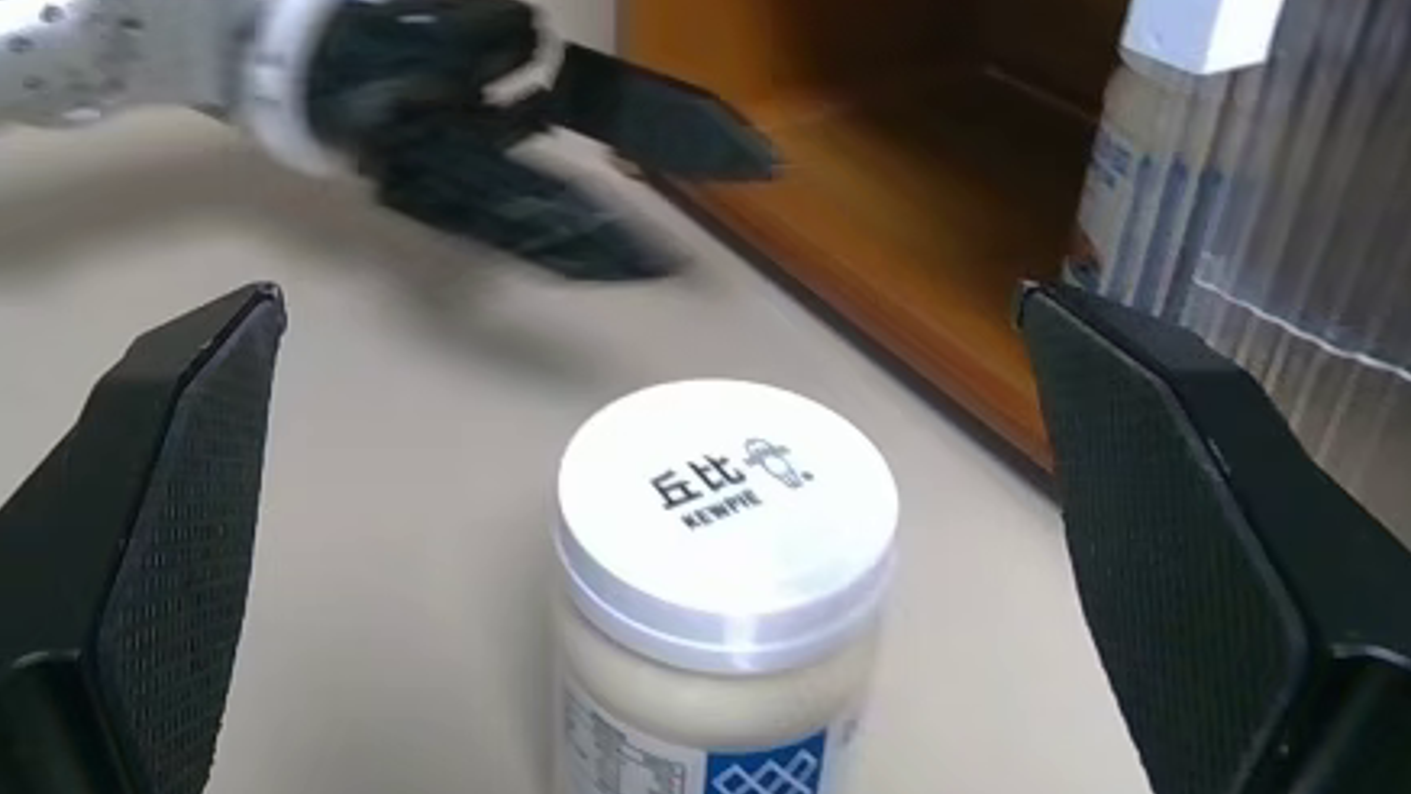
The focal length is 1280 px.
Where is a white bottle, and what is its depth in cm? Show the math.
Position in the image: (728, 511)
Edge pixels: (555, 632), (875, 636)
Size in the image = sqrt((875 - 555)**2 + (636 - 632)**2) = 320 px
Actual size ~ 5.2 cm
Depth = focal length * actual size / size in the image = 1280 * 5.2 / 320 = 20.8 cm
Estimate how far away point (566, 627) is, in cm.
21.4
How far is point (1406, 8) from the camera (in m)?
0.22
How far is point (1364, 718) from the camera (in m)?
0.07
